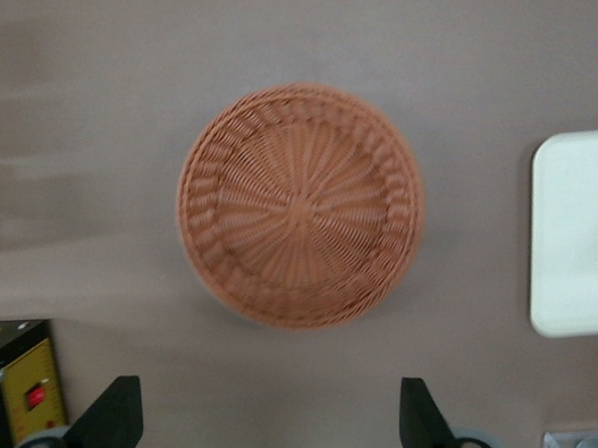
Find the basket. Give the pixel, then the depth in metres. (x=301, y=205), 0.56 metres
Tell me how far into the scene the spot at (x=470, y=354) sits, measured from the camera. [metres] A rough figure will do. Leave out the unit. 0.60
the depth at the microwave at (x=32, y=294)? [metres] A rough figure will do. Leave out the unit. Not found.
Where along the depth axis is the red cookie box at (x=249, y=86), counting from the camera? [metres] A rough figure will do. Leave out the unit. Not in this picture.
